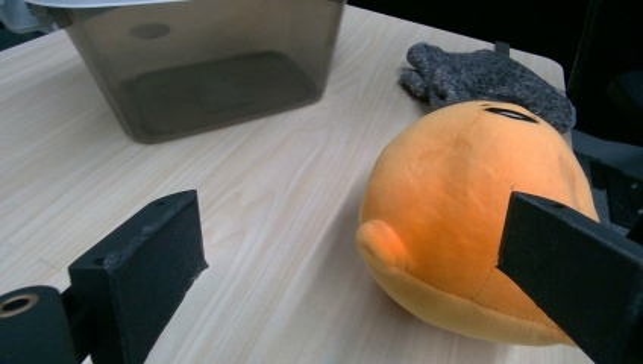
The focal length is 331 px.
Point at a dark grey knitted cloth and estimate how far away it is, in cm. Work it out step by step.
Position in the image: (485, 80)
Edges: (403, 68), (567, 98)
Apparent span = √((567 - 403)² + (98 - 68)²) = 167 px
True span ≈ 18.0 cm
Depth = focal length · true span / apparent span = 331 · 18.0 / 167 = 35.7 cm
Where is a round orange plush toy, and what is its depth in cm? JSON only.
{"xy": [468, 234], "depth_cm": 13.9}
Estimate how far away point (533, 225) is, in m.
0.07
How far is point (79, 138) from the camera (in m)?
0.28
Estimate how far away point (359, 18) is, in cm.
50.5
